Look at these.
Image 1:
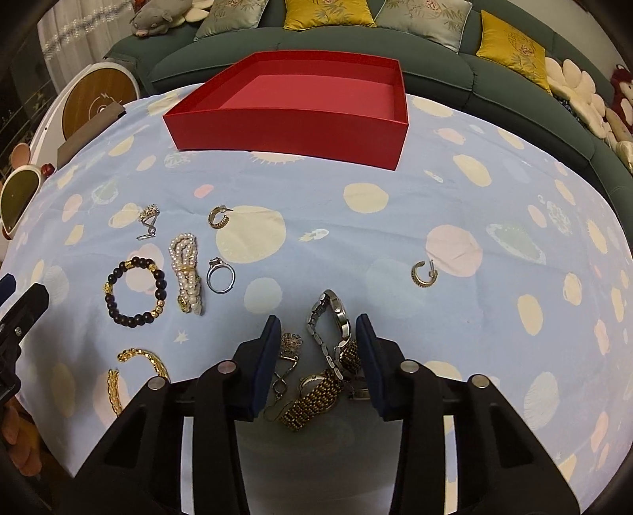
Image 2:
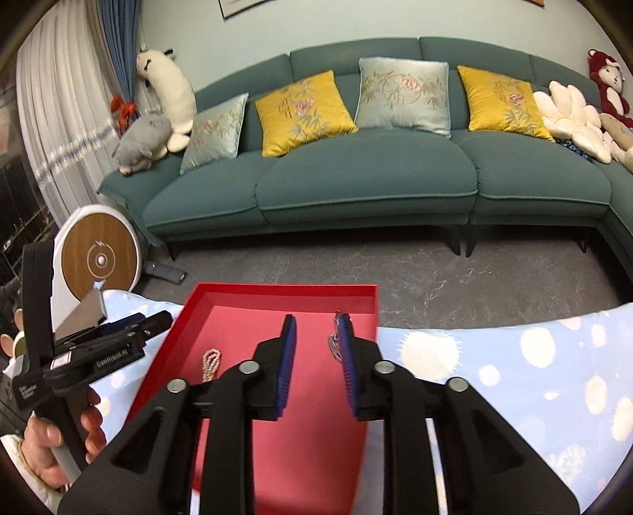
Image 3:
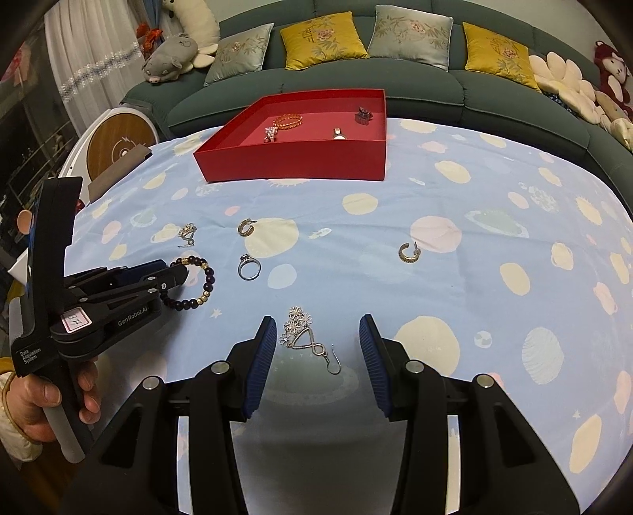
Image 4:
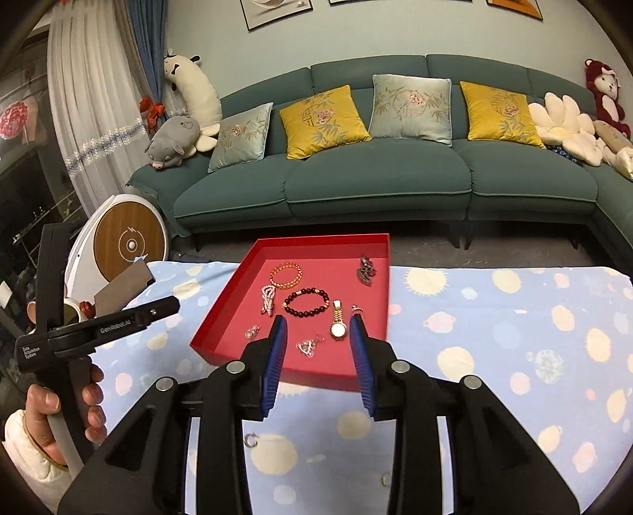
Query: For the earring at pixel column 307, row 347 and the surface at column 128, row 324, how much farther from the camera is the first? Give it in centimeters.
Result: 15.2 centimeters
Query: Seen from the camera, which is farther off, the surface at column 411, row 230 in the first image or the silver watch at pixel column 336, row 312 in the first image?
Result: the surface at column 411, row 230 in the first image
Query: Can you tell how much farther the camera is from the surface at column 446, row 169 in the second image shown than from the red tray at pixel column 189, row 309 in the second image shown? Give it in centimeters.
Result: 30.2 centimeters
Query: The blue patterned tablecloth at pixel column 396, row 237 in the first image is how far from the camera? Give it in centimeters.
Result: 16.2 centimeters
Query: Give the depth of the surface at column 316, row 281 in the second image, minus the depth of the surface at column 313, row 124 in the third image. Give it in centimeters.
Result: 50.6 centimeters
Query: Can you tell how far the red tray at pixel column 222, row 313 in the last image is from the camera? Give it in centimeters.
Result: 33.8 centimeters
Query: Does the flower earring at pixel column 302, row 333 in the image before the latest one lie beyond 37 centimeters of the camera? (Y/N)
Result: N
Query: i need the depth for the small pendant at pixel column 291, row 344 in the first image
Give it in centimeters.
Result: 12.9 centimeters
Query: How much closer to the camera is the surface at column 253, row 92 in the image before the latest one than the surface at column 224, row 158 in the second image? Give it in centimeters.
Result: 21.8 centimeters
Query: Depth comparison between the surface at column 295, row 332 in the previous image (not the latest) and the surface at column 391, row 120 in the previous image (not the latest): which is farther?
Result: the surface at column 391, row 120 in the previous image (not the latest)
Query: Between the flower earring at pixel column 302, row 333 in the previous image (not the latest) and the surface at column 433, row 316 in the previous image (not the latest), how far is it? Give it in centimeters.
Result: 9.1 centimeters
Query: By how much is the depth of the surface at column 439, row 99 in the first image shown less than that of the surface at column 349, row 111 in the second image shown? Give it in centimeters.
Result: 30.3 centimeters
